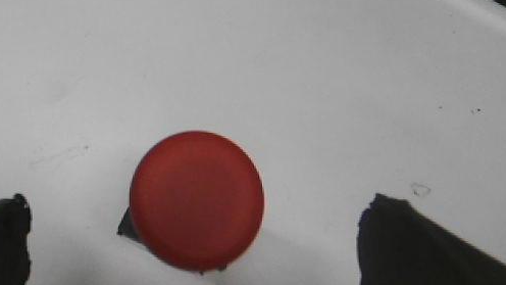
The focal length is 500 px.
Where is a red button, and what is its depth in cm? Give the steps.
Location: (197, 198)
Opposite edges: (148, 152), (245, 249)
Size in pixels = sqrt((245 - 148)**2 + (249 - 152)**2) = 137 px
Actual size ~ 3.8 cm
Distance = focal length * actual size / size in pixels = 500 * 3.8 / 137 = 13.9 cm
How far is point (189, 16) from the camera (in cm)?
24.1
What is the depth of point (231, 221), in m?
0.140
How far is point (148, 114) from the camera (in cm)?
22.3
